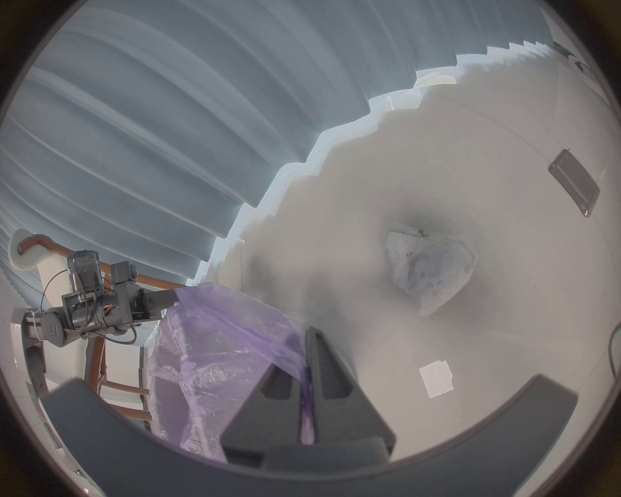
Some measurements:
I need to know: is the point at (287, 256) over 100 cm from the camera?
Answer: nope
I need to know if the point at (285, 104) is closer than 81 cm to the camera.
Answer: yep
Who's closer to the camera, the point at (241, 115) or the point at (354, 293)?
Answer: the point at (354, 293)
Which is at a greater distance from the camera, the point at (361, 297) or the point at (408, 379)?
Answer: the point at (361, 297)
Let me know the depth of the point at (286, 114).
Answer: 37.6 cm
